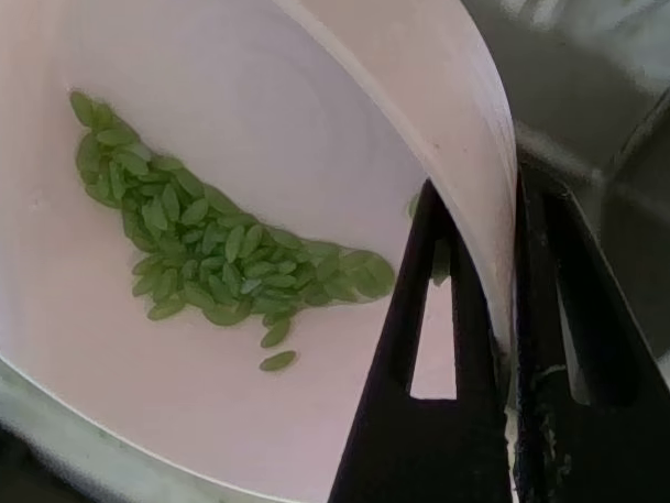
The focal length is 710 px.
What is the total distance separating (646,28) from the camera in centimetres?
37.1

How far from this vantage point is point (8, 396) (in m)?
0.519

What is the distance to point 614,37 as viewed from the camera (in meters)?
0.386

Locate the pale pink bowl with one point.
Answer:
(51, 149)

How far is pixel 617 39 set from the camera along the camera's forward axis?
0.386m

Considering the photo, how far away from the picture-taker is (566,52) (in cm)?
41.2
